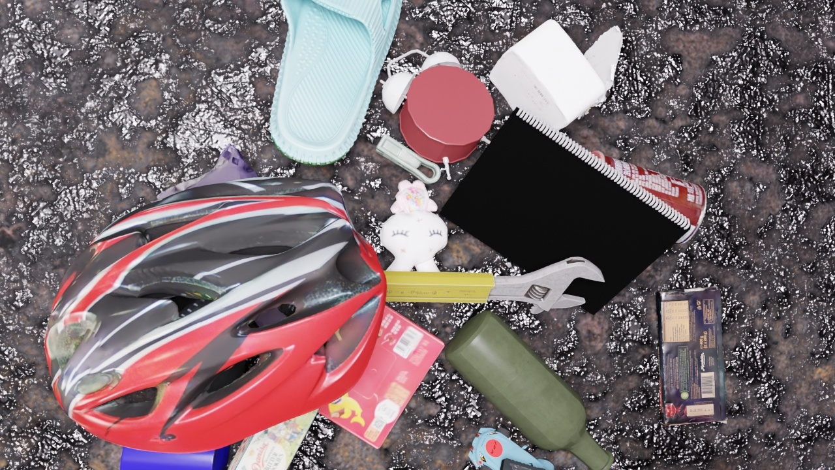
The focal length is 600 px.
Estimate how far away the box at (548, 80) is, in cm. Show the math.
Opposite edges: (489, 74), (614, 74)
Actual size ~ 13.0 cm
Size in pixels = 614 - 489 = 125 px
Distance from the camera = focal length * actual size / size in pixels = 600 * 13.0 / 125 = 62.4 cm
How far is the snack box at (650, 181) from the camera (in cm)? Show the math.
Opposite edges: (596, 150), (683, 243)
Actual size ~ 13.7 cm
Size in pixels = sqrt((683 - 596)**2 + (243 - 150)**2) = 127 px
Distance from the camera = focal length * actual size / size in pixels = 600 * 13.7 / 127 = 64.7 cm
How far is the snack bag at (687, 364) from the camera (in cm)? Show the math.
Opposite edges: (687, 289), (694, 423)
Actual size ~ 15.1 cm
Size in pixels = sqrt((694 - 687)**2 + (423 - 289)**2) = 134 px
Distance from the camera = focal length * actual size / size in pixels = 600 * 15.1 / 134 = 67.6 cm
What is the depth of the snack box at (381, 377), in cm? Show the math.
Opposite edges: (415, 323), (347, 431)
Actual size ~ 13.6 cm
Size in pixels = sqrt((415 - 347)**2 + (431 - 323)**2) = 128 px
Distance from the camera = focal length * actual size / size in pixels = 600 * 13.6 / 128 = 63.8 cm
